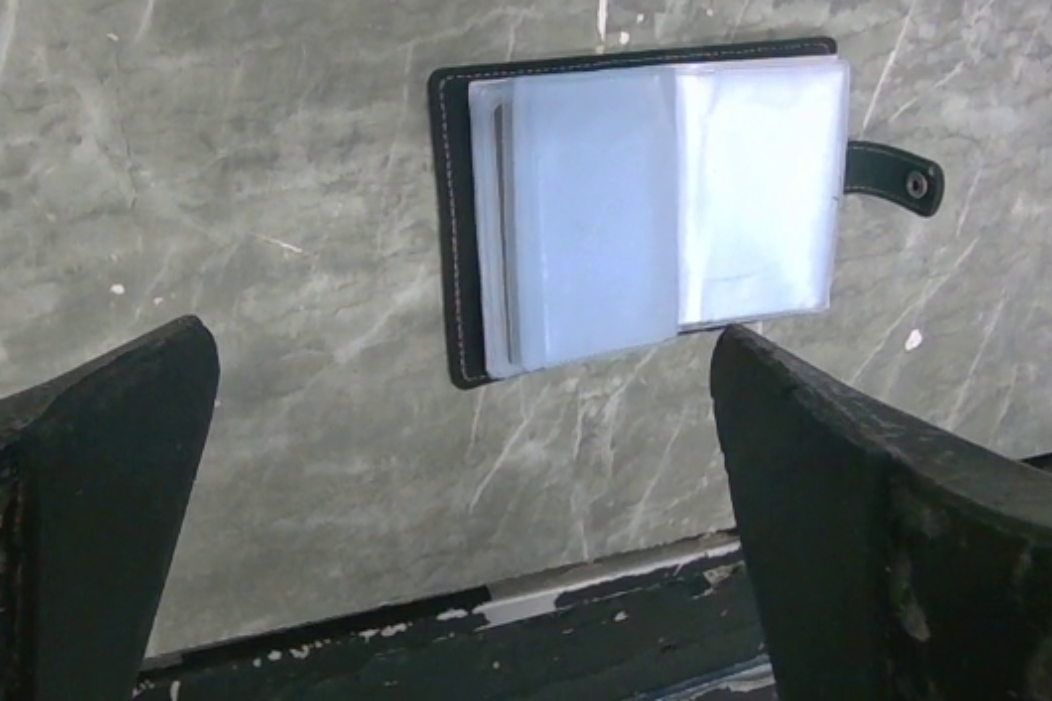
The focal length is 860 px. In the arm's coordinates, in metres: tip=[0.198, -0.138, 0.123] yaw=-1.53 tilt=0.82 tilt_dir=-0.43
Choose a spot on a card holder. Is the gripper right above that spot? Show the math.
Card holder: pixel (646, 169)
Spot straight below the gripper: (300, 221)
Offset right in the picture: about 0.113 m
Offset up in the picture: about 0.013 m
Picture right, in the arm's axes = (cos(yaw), sin(yaw)) = (cos(-1.53), sin(-1.53)) = (0.041, -0.999)
Picture up, in the arm's axes = (-sin(yaw), cos(yaw)) = (0.999, 0.041)
Move = offset right * picture right + offset up * picture up = 0.113 * (0.041, -0.999) + 0.013 * (0.999, 0.041) = (0.018, -0.112) m
New position = tip + move = (0.198, -0.138) + (0.018, -0.112) = (0.216, -0.250) m
Length of the move = sqrt(0.018^2 + (-0.112)^2) = 0.113 m
Lined up (within 0.02 m)? 0.113 >= 0.02, so no
